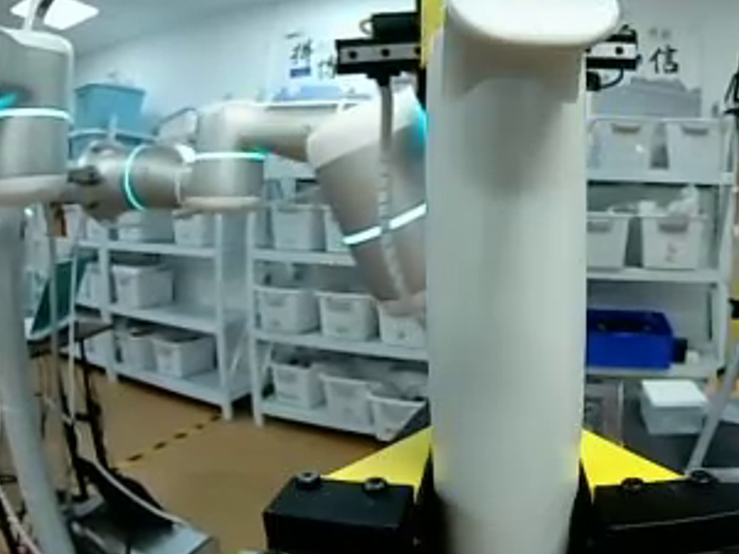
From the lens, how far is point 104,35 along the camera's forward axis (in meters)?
3.769

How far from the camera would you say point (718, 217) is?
6.895 feet

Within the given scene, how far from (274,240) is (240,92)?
115.1 centimetres

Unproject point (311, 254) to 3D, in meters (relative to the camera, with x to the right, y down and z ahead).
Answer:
(-0.291, -0.107, 2.585)

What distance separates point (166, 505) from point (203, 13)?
3270mm

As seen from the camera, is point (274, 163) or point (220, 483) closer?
point (220, 483)

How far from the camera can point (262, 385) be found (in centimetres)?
295.8

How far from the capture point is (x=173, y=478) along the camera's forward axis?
7.013 ft

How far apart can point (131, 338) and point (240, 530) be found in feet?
6.361

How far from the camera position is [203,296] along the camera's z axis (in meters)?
3.543

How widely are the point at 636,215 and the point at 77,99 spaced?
375.3cm

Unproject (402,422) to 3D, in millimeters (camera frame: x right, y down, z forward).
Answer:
(131, 661, 2318)

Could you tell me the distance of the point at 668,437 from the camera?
761 mm

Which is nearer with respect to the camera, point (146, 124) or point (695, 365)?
point (695, 365)

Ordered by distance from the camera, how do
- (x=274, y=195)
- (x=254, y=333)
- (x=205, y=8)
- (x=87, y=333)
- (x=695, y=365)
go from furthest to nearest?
(x=205, y=8) → (x=274, y=195) → (x=254, y=333) → (x=695, y=365) → (x=87, y=333)

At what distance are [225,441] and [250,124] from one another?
84.69 inches

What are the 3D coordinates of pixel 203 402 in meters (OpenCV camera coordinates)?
(-1.082, 0.781, 3.121)

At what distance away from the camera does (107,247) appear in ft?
10.867

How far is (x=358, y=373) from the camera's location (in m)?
2.755

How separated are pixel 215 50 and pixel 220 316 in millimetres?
1958

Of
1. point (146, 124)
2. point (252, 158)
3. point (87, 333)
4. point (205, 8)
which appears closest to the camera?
point (252, 158)

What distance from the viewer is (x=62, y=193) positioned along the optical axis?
0.931 metres

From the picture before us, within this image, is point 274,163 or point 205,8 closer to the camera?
point 274,163
